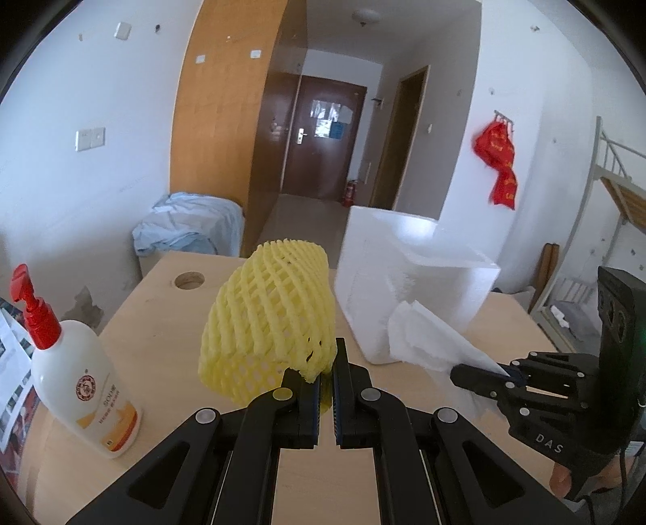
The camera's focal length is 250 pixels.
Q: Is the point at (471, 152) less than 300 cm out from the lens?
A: Yes
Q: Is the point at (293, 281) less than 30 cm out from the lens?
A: Yes
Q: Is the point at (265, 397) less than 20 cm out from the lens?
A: Yes
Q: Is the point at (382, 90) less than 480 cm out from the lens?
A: Yes
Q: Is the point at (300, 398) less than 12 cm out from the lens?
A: Yes
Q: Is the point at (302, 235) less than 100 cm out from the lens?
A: No
